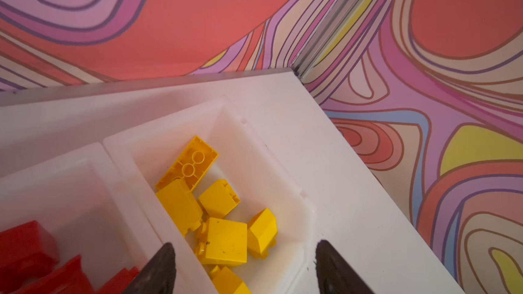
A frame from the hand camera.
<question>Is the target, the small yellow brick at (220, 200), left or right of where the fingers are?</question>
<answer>My answer: left.</answer>
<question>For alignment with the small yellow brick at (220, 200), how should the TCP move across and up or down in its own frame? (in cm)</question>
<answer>The gripper should go 2.2 cm left and 6.2 cm down.</answer>
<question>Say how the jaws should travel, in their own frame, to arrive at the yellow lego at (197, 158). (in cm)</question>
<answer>The fingertips will meet the yellow lego at (197, 158) after a gripper-frame move of 4.6 cm left, 2.7 cm down and 12.5 cm forward.</answer>
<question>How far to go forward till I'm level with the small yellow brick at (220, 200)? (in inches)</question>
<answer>4.1 in from the fingertips.</answer>
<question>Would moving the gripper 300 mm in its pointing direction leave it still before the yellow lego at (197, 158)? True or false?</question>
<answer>false</answer>
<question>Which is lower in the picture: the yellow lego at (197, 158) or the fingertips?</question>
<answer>In the picture, the fingertips appear lower than the yellow lego at (197, 158).</answer>
